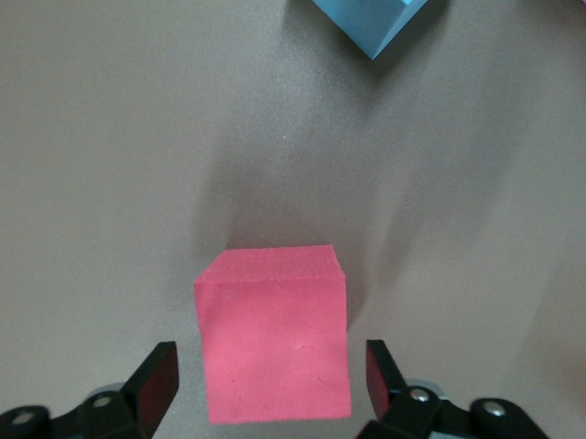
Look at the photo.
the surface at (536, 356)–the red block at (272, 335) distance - 16.1 cm.
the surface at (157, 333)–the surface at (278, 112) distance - 14.4 cm.
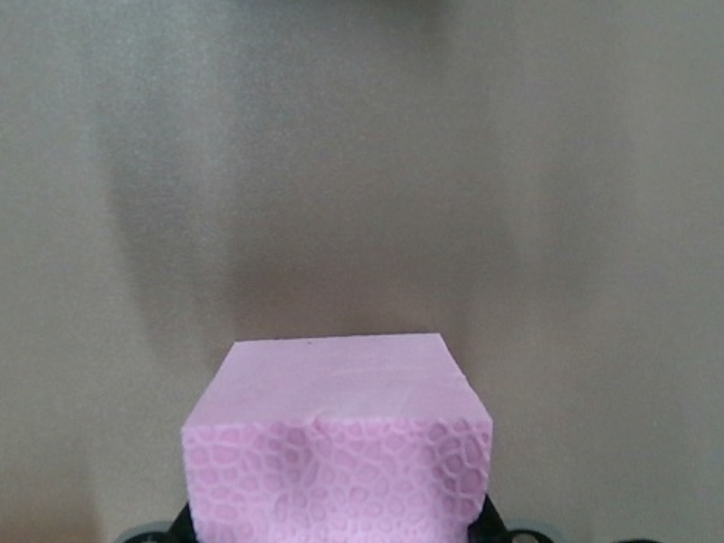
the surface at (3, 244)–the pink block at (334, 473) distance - 11.5 cm.
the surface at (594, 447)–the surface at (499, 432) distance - 3.2 cm.
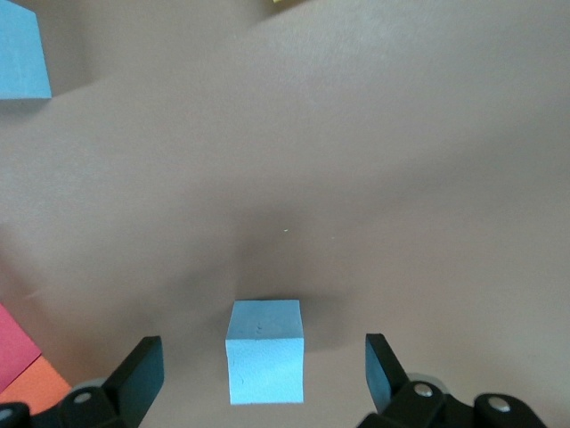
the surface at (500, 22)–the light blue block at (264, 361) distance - 31.6 cm.
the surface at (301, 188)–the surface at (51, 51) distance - 21.8 cm.
